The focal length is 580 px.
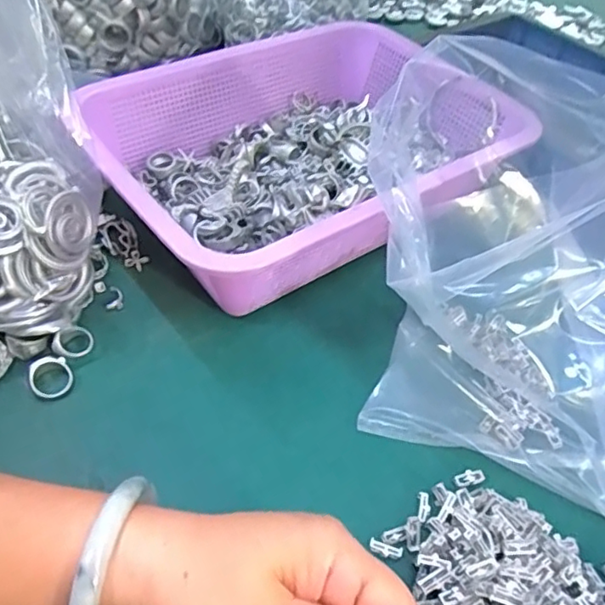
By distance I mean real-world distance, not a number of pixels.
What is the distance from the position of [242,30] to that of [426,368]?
37.9cm

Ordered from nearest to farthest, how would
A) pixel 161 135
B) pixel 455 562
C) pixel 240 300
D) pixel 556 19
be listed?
pixel 455 562
pixel 240 300
pixel 161 135
pixel 556 19

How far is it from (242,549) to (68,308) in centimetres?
21.5

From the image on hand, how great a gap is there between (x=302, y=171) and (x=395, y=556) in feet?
0.899

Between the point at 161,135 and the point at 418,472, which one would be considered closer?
the point at 418,472

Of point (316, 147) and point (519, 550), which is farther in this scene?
point (316, 147)

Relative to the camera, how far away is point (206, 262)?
0.310 meters

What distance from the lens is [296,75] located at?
1.701ft

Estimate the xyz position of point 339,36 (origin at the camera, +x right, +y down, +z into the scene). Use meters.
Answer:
(0.033, -0.236, 0.521)

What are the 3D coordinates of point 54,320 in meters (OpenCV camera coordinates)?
(-0.151, 0.011, 0.356)

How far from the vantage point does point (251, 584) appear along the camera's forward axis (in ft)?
0.658

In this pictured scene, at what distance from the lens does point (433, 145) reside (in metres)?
0.489

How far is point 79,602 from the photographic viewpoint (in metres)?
0.208

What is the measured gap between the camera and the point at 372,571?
216 millimetres

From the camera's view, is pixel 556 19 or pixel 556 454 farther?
pixel 556 19

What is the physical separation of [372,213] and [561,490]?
0.612 feet

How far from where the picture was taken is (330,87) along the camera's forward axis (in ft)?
1.776

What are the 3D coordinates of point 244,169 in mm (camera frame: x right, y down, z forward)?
(-44, -100, 439)

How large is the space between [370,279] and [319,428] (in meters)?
0.128

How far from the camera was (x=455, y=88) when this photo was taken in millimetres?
482

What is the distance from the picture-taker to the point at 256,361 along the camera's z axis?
0.371m

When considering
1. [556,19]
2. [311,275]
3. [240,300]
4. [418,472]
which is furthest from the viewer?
[556,19]

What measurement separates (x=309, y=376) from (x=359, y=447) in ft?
0.184
